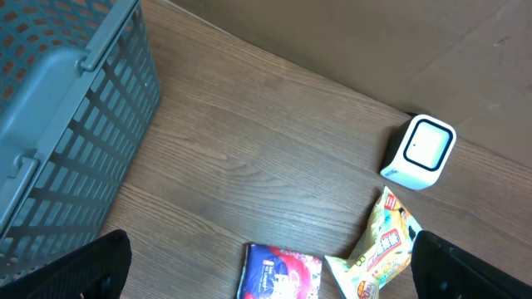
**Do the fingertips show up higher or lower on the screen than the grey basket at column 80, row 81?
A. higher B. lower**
B

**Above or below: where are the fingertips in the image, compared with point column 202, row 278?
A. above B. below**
A

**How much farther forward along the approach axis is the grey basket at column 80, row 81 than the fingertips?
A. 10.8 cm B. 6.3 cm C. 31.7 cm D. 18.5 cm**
D

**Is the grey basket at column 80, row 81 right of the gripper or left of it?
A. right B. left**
B

